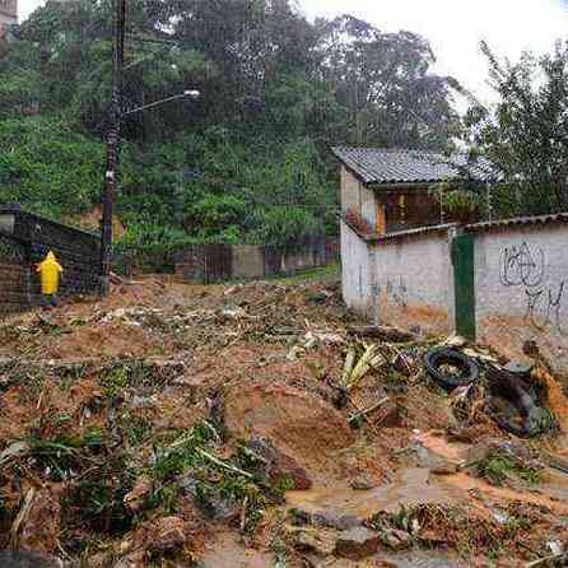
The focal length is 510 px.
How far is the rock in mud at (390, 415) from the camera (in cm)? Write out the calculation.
Endpoints: (377, 420), (404, 420)
Real size ≈ 32.1 cm
Size in pixels = 404 - 377 = 27 px
Depth = focal length * real size / size in pixels = 510 * 32.1 / 27 = 606.3 cm
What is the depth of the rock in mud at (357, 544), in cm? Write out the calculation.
Endpoints: (335, 542), (380, 542)
Real size ≈ 28.9 cm
Size in pixels = 380 - 335 = 45 px
Depth = focal length * real size / size in pixels = 510 * 28.9 / 45 = 327.5 cm
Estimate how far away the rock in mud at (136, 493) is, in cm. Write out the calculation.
Endpoints: (150, 478), (127, 509)
Real size ≈ 28.0 cm
Size in pixels = sqrt((150 - 127)^2 + (509 - 478)^2) = 39 px
Depth = focal length * real size / size in pixels = 510 * 28.0 / 39 = 366.2 cm
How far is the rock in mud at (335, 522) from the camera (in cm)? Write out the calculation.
Endpoints: (309, 517), (360, 524)
Real size ≈ 38.2 cm
Size in pixels = sqrt((360 - 309)^2 + (524 - 517)^2) = 51 px
Depth = focal length * real size / size in pixels = 510 * 38.2 / 51 = 382.0 cm
